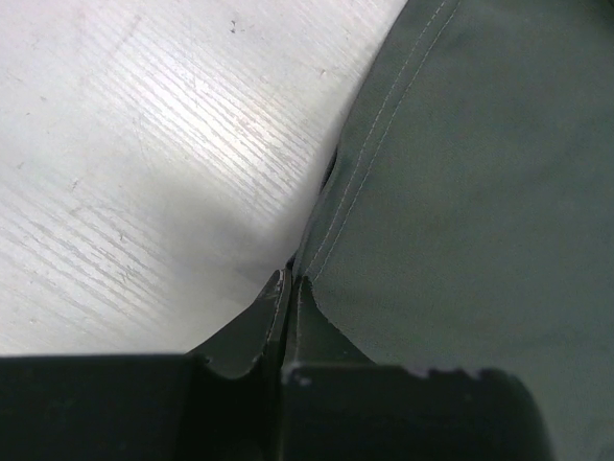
**Am I right that the surface at (93,411) is closer to the camera than the surface at (268,124), or not?**
yes

**How far does the surface at (400,317) lie from the point of view of this shot? No need to be exact. Tell me briefly.**
The camera is separated from the surface at (400,317) by 7 in.

**What's the depth to the surface at (345,282)? No need to be exact. Tell me briefly.**
From where the picture was taken, the surface at (345,282) is about 7 in away.

**what depth is the surface at (347,127) at
No need to be exact. Tell me briefly.**
The camera is separated from the surface at (347,127) by 7 in.

